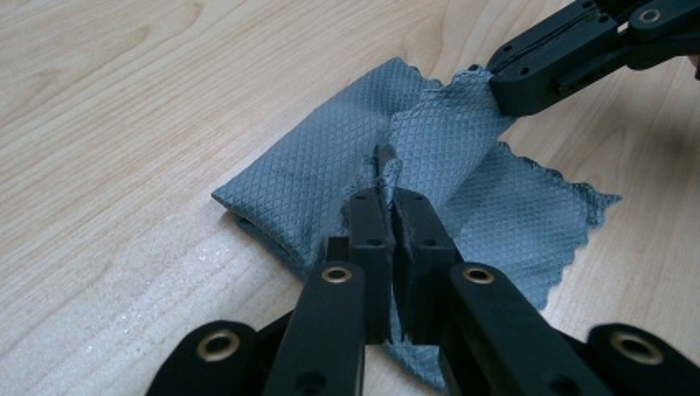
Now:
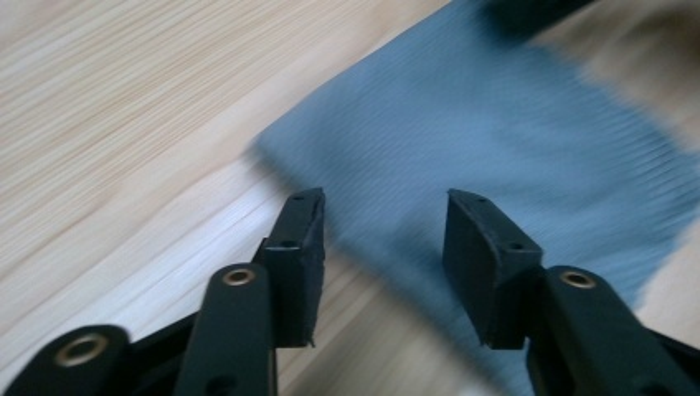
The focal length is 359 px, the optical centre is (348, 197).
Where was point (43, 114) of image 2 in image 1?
[40, 191]
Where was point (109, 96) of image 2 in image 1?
[103, 173]
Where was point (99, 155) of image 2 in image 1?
[96, 229]
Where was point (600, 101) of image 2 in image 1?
[521, 167]
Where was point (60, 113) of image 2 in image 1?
[56, 189]
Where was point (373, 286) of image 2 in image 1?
hidden
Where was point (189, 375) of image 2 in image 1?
on the gripper
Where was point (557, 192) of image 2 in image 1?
[492, 244]
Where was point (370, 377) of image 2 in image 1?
out of view
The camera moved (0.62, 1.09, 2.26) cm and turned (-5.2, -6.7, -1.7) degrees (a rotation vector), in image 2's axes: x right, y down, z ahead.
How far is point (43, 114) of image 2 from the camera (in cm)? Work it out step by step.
Match in image 1: (40, 191)
Lens distortion: small
Corrected for the turn = (40, 191) rotated by (5.2, 6.7, 1.7) degrees = (106, 152)
Parallax in x = 106 - 43 = 63 px
Pixels from centre = 106 - 348 = -242 px
Depth = (focal length * move right - pixels from centre * move ahead) / parallax = (359 * 0.62 - (-242) * 2.26) / 63 = (222.58 - (-546.92)) / 63 = 769.5 / 63 = 12.2 cm
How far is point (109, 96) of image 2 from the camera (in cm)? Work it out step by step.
Match in image 1: (103, 173)
Lens distortion: small
Corrected for the turn = (103, 173) rotated by (5.2, 6.7, 1.7) degrees = (159, 136)
Parallax in x = 159 - 109 = 50 px
Pixels from centre = 159 - 348 = -189 px
Depth = (focal length * move right - pixels from centre * move ahead) / parallax = (359 * 0.62 - (-189) * 2.26) / 50 = (222.58 - (-427.14)) / 50 = 649.72 / 50 = 13.0 cm
